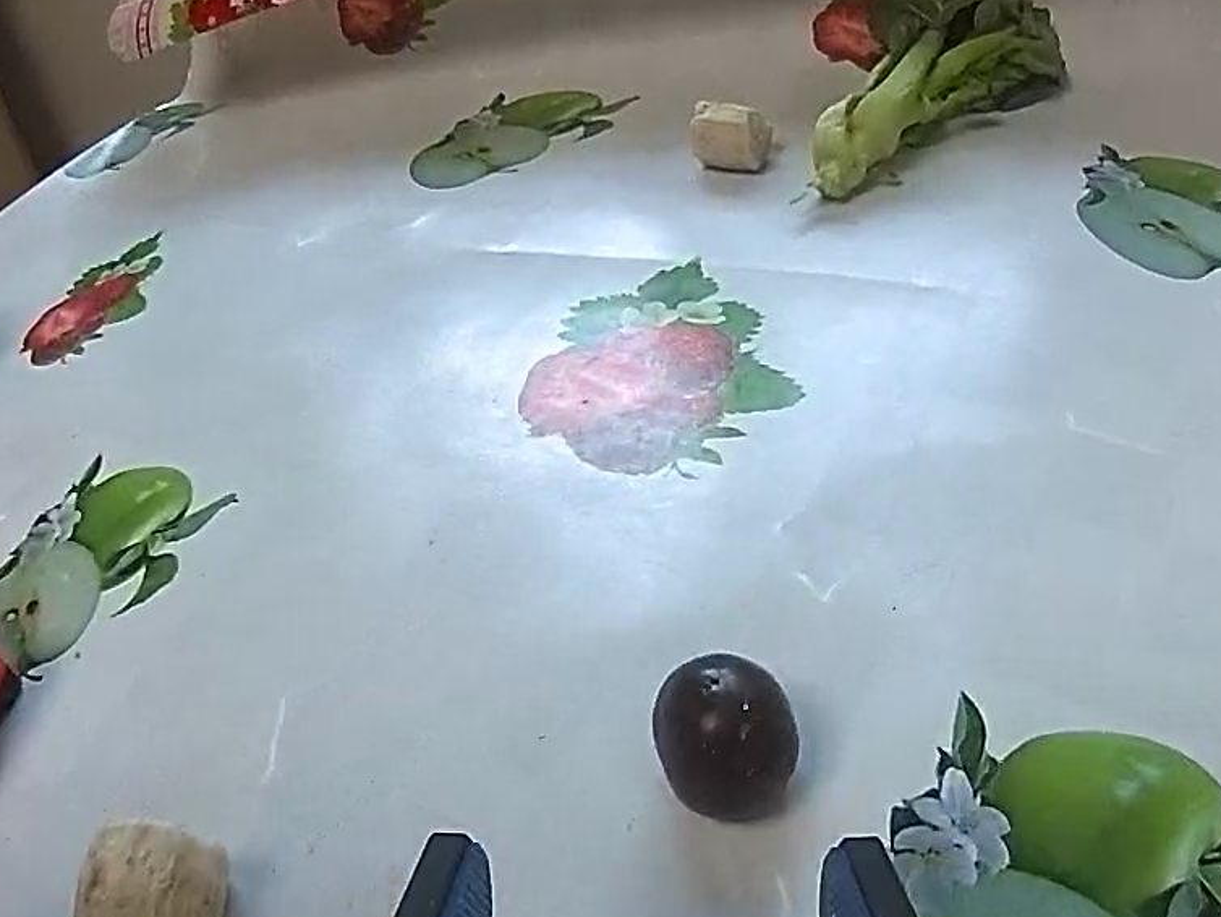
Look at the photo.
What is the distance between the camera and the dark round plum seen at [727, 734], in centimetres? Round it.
About 16 cm.
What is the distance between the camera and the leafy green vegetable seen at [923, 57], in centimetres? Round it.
32 cm.
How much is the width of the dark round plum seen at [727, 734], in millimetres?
Just about 24 mm.
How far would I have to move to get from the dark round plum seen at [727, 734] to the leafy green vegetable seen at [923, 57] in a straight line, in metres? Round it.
That's roughly 0.28 m.
